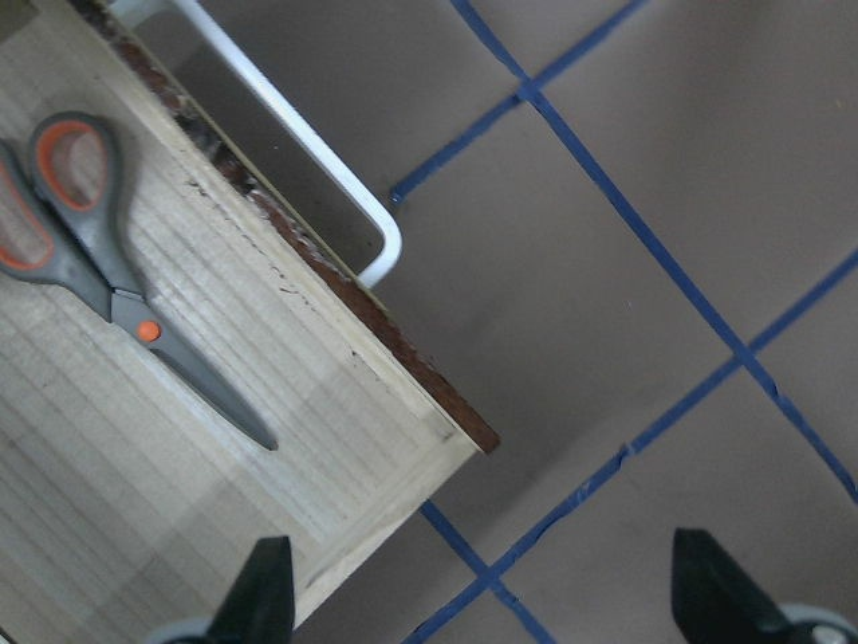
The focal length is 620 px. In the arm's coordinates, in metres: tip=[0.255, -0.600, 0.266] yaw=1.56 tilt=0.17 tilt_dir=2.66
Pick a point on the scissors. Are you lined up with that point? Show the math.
Scissors: at (58, 234)
Where the gripper would land: (440, 463)
Gap right in the picture ≈ -0.176 m
Gap up in the picture ≈ 0.107 m
Picture right, in the arm's axes = (cos(yaw), sin(yaw)) = (cos(1.56), sin(1.56)) = (0.011, 1.000)
Picture up, in the arm's axes = (-sin(yaw), cos(yaw)) = (-1.000, 0.011)
Move = gap right × picture right + gap up × picture up = -0.176 × (0.011, 1.000) + 0.107 × (-1.000, 0.011) = (-0.109, -0.175) m
Target = tip + move = (0.255, -0.600) + (-0.109, -0.175) = (0.146, -0.775) m
Length of the move = √((-0.109)² + (-0.175)²) = 0.206 m
Lined up (within 0.02 m)? 0.206 ≥ 0.02, so no
